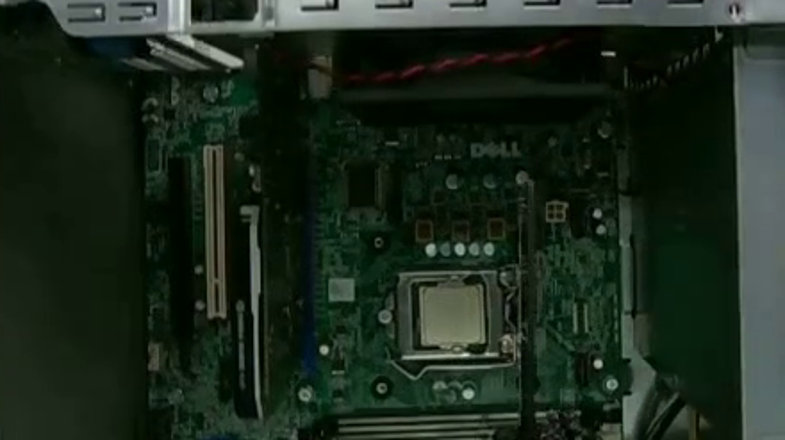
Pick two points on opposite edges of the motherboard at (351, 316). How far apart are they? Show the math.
Physical size ≈ 24.3 cm
Opposite edges: (149, 319), (620, 314)
Size in the image = √((620 − 149)² + (319 − 314)²) = 471 px
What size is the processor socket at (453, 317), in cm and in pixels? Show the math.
Physical size ≈ 5.4 cm
Opposite edges: (398, 317), (504, 317)
Size in the image = 504 − 398 = 106 px
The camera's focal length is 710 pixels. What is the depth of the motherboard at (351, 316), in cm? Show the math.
Distance = focal length × physical size / size in the image = 710 × 24.3 / 471 = 36.6 cm
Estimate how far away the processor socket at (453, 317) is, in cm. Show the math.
Distance = focal length × physical size / size in the image = 710 × 5.4 / 106 = 36.2 cm
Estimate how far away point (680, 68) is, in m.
0.286
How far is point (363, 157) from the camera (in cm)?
36.7
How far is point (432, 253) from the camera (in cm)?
36.0
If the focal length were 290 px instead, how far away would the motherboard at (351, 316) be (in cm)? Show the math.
Distance = focal length × physical size / size in the image = 290 × 24.3 / 471 = 15.0 cm
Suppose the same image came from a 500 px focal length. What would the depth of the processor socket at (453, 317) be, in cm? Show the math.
Distance = focal length × physical size / size in the image = 500 × 5.4 / 106 = 25.5 cm
